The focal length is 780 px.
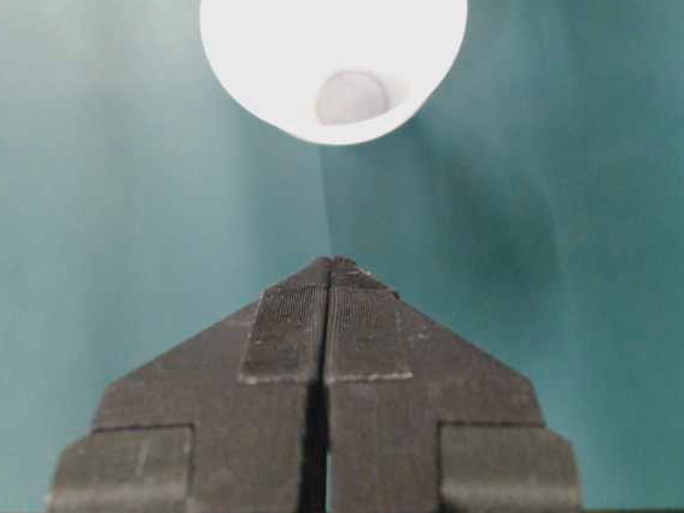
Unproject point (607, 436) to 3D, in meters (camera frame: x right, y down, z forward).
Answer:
(0.092, 0.063, 0.271)

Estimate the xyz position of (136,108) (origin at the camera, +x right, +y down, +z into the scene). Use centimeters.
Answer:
(-8.0, -5.8, 30.8)

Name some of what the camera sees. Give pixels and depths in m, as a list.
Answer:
- cup (332, 36): 0.292 m

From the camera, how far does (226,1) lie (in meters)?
0.236

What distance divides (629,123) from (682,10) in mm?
51

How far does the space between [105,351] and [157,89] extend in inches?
4.07

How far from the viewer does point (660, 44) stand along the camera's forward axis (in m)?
0.297

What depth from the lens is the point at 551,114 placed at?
295 millimetres

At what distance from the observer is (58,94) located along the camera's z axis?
312mm

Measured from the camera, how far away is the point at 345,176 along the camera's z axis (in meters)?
0.297

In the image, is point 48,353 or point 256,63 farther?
point 48,353

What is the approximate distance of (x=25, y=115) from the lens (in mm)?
312

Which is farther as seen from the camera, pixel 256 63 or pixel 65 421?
pixel 65 421

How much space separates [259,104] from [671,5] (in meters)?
0.173

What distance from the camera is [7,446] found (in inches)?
11.33

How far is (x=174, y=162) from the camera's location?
0.994 feet

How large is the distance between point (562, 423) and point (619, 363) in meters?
0.029
